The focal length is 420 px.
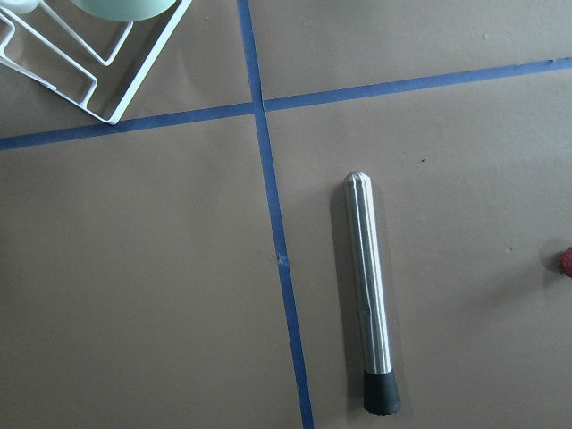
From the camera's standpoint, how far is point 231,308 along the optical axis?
36.4 cm

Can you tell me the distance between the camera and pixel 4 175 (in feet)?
1.130

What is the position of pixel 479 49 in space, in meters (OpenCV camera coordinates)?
(0.169, -0.147, 0.364)

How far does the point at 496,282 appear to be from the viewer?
1.240 ft

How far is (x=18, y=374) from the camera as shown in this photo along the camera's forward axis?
354 millimetres

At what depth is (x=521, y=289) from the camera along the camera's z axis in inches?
14.96

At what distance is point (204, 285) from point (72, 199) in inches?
5.19

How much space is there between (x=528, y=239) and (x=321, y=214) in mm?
191

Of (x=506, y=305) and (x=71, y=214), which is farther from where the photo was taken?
(x=506, y=305)

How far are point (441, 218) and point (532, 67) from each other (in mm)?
156

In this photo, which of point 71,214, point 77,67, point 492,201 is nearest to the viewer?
point 77,67

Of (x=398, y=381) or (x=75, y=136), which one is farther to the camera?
(x=398, y=381)

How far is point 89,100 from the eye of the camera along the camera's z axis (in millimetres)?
345

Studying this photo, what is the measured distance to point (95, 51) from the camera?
34.3 cm

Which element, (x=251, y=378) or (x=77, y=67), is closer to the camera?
(x=77, y=67)

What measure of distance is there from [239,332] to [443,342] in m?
0.185

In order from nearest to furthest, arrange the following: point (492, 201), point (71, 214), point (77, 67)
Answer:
point (77, 67)
point (71, 214)
point (492, 201)

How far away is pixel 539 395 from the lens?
0.387m

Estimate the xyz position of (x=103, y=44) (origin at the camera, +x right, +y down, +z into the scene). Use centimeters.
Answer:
(-15.1, -14.2, 34.2)

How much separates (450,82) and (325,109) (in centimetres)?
11.3

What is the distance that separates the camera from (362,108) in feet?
1.184

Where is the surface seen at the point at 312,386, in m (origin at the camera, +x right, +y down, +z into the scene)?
(0.023, 0.152, 0.372)
